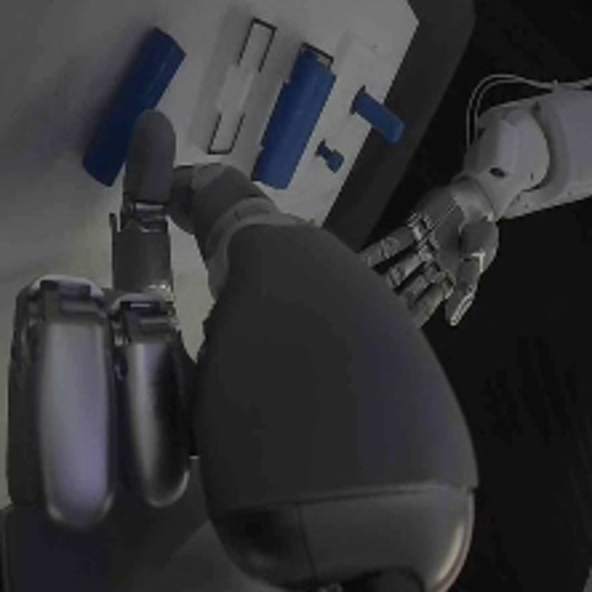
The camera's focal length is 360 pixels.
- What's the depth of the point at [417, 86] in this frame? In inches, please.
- approx. 18.2 inches
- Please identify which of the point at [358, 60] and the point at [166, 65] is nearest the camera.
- the point at [166, 65]
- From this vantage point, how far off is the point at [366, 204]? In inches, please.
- approx. 22.6 inches
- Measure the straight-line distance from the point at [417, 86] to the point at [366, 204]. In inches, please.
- approx. 6.6 inches
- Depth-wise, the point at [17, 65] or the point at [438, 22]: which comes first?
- the point at [17, 65]
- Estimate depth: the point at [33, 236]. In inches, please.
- approx. 4.6 inches
